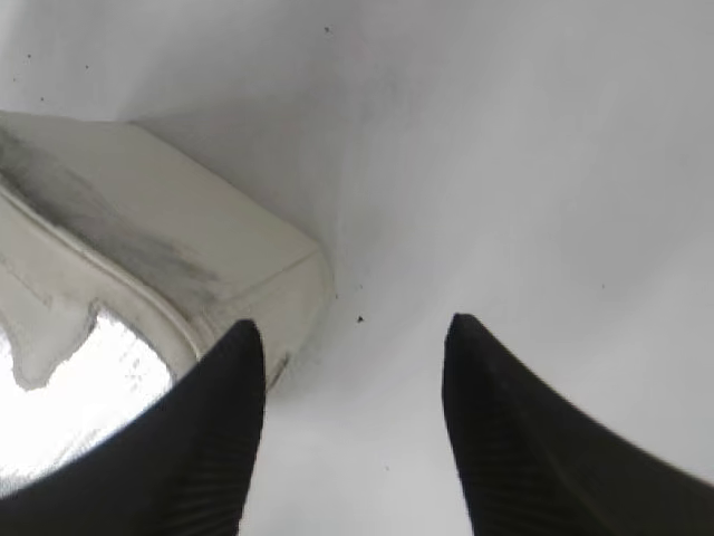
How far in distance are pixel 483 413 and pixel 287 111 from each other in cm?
24.2

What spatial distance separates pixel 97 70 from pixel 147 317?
0.710ft

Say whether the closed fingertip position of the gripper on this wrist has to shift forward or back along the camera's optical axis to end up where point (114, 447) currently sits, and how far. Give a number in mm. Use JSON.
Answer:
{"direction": "back", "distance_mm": 48}

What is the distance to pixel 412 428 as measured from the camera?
0.308 meters

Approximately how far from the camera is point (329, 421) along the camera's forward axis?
0.323 meters

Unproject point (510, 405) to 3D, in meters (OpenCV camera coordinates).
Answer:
(0.023, 0.024, 0.083)

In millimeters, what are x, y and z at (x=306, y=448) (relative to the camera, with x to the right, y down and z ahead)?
(-32, 120, 330)

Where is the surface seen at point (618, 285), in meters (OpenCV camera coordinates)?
(0.125, 0.018, 0.266)

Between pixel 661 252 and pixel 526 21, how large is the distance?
12.6cm

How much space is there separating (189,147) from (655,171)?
0.813 feet

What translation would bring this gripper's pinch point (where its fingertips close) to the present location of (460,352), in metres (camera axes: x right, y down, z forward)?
(0.020, -0.006, -0.018)

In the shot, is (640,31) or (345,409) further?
(345,409)

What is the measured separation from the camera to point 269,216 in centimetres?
30.6

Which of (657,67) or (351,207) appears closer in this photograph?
(657,67)

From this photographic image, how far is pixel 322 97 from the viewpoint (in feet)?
0.967

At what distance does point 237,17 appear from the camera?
0.994 ft

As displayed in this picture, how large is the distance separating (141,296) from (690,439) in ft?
0.852

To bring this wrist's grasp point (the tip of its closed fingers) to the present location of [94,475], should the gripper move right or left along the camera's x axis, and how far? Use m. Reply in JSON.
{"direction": "left", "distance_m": 0.031}

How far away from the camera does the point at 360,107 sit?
290 millimetres

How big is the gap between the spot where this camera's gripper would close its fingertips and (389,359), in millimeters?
190

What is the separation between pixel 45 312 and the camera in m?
0.202

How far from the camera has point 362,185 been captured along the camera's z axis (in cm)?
29.6

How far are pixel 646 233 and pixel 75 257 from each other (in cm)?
24.2

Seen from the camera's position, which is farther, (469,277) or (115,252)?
(469,277)

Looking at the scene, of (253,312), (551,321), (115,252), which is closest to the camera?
(115,252)

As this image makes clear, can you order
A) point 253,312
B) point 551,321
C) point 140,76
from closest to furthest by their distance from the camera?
point 253,312
point 551,321
point 140,76

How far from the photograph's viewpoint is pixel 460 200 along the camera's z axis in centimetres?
28.2
